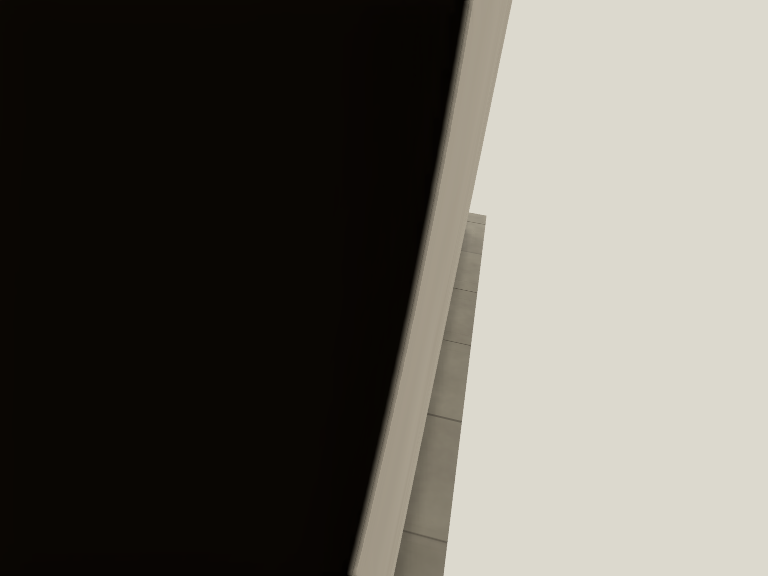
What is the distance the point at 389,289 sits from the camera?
23.19 inches

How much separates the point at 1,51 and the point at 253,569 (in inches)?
10.30

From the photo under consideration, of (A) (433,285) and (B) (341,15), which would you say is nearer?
(A) (433,285)

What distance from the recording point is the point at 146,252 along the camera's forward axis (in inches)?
4.70

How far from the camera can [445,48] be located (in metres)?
0.655

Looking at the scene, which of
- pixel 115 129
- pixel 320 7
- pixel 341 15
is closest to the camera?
pixel 115 129

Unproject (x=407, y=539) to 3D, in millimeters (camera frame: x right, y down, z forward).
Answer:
(51, 550, 1118)

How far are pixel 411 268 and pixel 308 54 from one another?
24.70 inches

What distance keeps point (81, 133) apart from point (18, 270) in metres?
0.027

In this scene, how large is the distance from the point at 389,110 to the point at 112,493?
0.315m

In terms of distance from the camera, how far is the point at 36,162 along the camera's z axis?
8.5cm

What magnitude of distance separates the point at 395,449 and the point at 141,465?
13.1 centimetres

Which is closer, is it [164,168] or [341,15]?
[164,168]

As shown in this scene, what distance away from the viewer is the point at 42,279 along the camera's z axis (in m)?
0.091

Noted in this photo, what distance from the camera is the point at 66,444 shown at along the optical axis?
10.6 centimetres

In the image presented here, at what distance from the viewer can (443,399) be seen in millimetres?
1519

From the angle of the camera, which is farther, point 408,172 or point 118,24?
point 408,172

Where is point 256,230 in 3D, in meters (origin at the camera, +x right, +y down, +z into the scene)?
(-0.045, -0.020, 0.180)

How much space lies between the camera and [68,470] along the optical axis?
0.355 ft

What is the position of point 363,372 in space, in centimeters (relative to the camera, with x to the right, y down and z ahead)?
(-2.1, 8.5, 51.7)

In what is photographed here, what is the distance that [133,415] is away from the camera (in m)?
0.128

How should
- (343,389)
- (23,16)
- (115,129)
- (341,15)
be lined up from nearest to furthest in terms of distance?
(23,16), (115,129), (341,15), (343,389)
